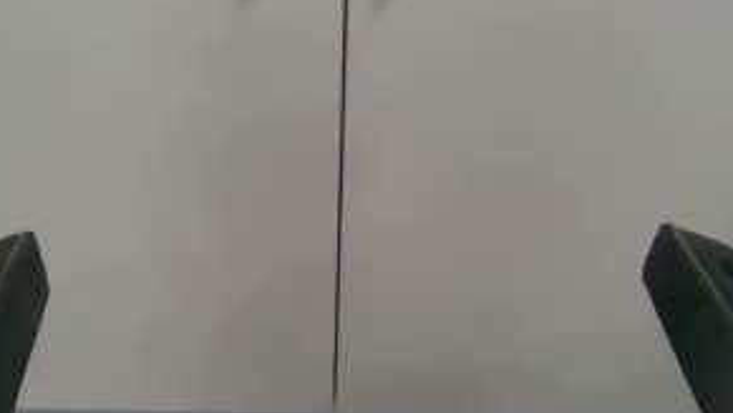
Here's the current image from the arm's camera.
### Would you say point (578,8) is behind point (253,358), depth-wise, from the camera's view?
No.

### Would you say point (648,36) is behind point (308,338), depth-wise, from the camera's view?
No.

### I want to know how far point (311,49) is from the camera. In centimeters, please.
51.9

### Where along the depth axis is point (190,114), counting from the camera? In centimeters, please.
54.6

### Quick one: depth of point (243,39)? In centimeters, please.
51.4

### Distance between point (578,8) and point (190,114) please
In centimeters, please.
24.8

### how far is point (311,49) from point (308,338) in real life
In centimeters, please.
26.6

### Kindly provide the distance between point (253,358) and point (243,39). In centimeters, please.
29.9

